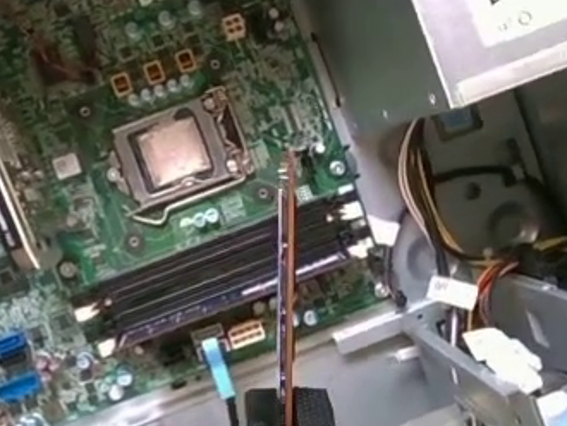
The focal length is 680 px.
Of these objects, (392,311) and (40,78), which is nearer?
(40,78)

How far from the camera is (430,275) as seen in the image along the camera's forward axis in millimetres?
404

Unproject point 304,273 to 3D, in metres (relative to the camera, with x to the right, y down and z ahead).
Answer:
(0.010, 0.032, 0.358)

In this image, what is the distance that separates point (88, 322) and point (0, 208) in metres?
0.093

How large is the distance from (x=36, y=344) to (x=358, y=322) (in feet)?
0.592

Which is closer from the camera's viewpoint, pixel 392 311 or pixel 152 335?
pixel 152 335

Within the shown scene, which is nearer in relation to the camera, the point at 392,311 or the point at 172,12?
the point at 172,12

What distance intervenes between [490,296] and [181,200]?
0.563 feet

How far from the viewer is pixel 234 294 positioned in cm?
35.9

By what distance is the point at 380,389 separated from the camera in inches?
16.02

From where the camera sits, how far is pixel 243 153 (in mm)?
370

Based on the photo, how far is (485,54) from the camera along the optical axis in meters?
0.239

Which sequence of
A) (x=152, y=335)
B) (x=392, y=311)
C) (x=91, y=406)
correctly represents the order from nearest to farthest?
(x=152, y=335) < (x=91, y=406) < (x=392, y=311)

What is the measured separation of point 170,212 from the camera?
0.369m

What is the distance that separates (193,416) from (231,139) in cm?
16.2

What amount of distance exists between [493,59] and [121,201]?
21.0 centimetres

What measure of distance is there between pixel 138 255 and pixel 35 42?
128 mm

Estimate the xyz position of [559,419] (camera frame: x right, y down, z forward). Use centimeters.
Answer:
(9.7, 7.3, 24.6)

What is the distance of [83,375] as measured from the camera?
1.205 ft

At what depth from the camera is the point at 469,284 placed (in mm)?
363

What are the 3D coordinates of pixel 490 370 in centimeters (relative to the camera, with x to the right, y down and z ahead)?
(8.2, 6.3, 27.9)

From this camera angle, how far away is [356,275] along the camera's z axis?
0.385 metres

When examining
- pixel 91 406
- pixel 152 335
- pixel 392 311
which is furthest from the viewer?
pixel 392 311
